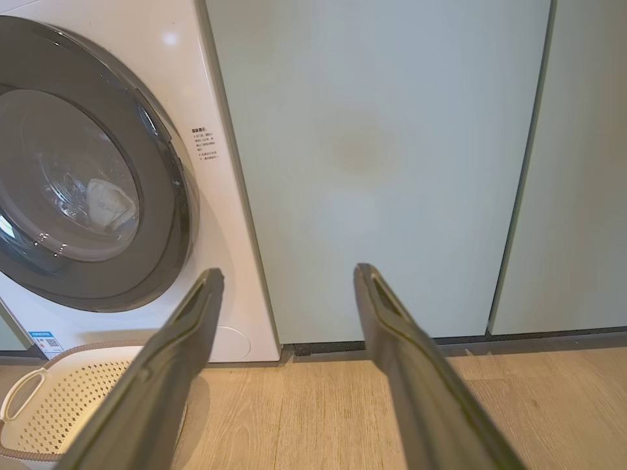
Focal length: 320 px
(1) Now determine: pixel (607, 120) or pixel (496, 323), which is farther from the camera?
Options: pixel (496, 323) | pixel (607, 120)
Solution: pixel (496, 323)
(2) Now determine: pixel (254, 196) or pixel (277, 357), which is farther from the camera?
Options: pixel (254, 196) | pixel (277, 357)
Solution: pixel (277, 357)
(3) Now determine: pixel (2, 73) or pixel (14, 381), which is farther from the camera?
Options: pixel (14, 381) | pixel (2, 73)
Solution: pixel (14, 381)
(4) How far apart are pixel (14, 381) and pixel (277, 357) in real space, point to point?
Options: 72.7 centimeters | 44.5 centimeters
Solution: 72.7 centimeters
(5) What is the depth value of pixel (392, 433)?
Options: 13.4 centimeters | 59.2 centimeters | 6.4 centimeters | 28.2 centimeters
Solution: 59.2 centimeters
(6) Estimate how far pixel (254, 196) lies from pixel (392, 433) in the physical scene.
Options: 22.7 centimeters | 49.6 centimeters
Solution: 49.6 centimeters
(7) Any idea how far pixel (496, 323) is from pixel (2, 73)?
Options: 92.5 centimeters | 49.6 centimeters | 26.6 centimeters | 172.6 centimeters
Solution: 92.5 centimeters
